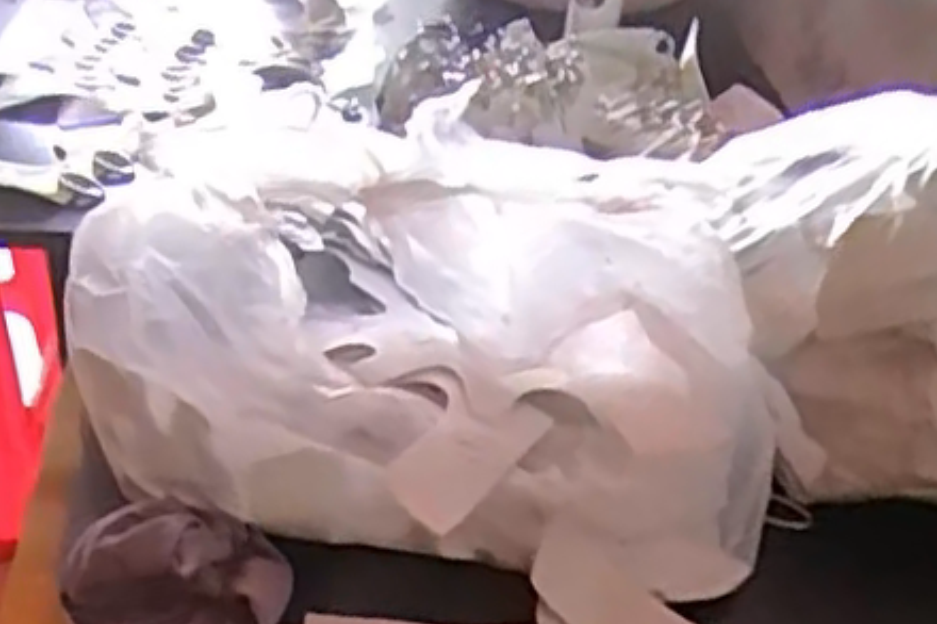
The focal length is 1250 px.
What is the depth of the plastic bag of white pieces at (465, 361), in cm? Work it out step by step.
Edges: (65, 285), (772, 405)
Actual size: about 33.3 cm
Size in the image = sqrt((772 - 65)^2 + (405 - 285)^2) = 717 px
Distance = focal length * actual size / size in the image = 1250 * 33.3 / 717 = 58.1 cm
